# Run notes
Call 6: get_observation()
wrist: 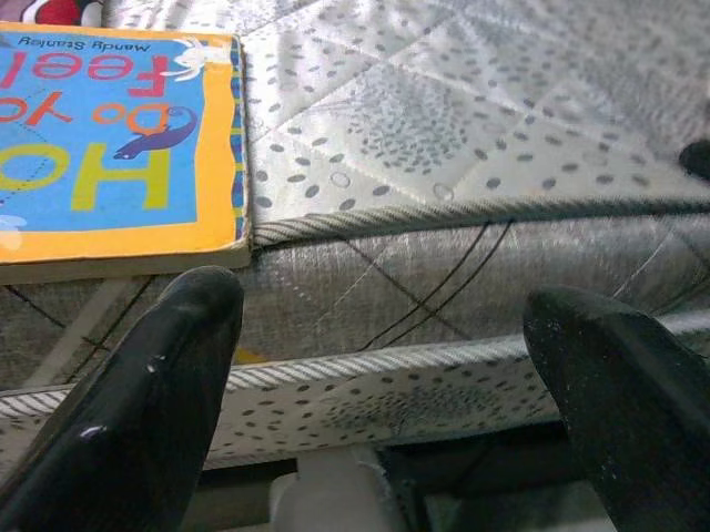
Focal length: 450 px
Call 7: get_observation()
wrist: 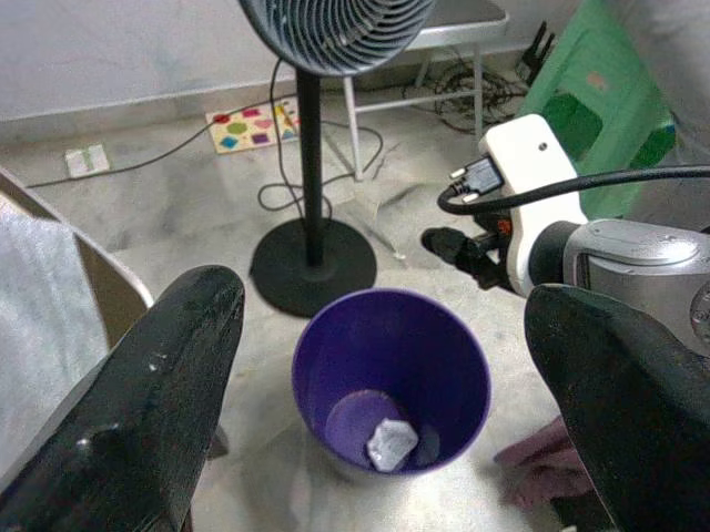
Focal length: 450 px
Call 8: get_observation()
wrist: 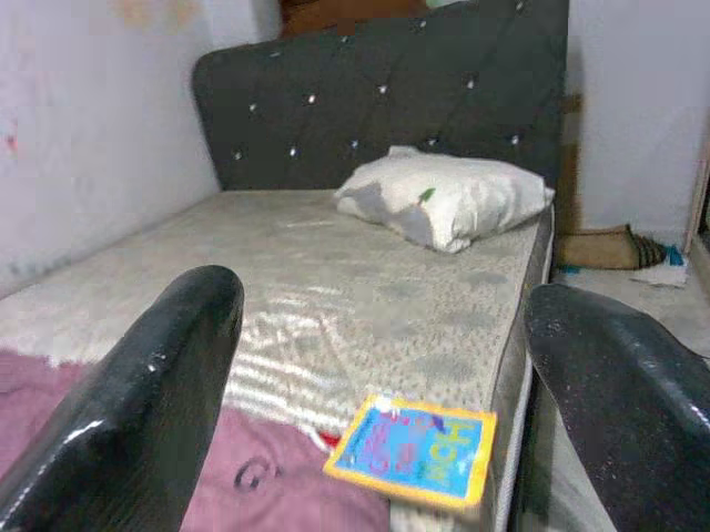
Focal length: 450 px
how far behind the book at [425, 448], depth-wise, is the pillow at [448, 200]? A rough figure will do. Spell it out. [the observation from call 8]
Twenty-two inches
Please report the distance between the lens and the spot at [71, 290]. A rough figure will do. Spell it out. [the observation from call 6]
Seven inches
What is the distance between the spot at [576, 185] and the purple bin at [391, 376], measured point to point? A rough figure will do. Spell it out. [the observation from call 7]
Twenty-six inches
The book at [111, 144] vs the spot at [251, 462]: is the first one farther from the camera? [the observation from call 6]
No
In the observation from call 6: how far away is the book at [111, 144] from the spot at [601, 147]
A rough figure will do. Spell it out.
Ten inches
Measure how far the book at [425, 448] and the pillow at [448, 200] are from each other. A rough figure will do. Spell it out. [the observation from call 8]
Twenty-seven inches
